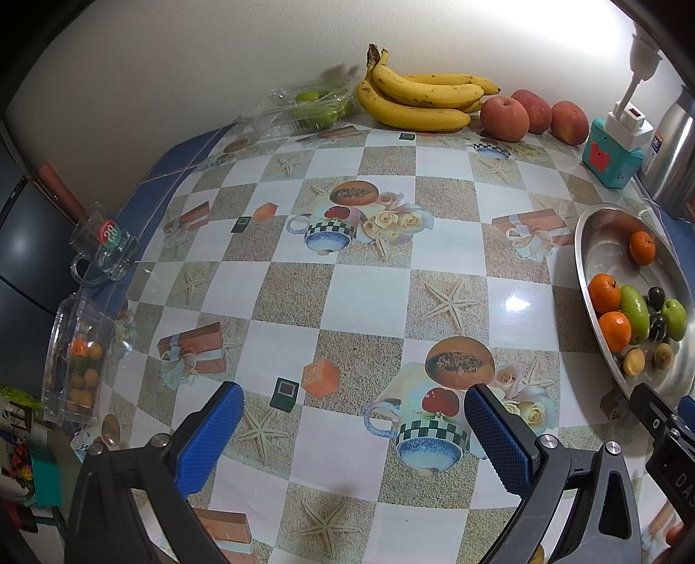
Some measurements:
Is it the case that the surface at 478,283 is closer to the camera than the surface at 406,460?
a. Yes
b. No
b.

Please tell me the depth of the surface at 510,202 as seen from the camera.
a. 141 millimetres
b. 234 millimetres
b.

Between the surface at 337,283 and the surface at 479,340, which is further from where the shot was taken?
a. the surface at 337,283
b. the surface at 479,340
a.

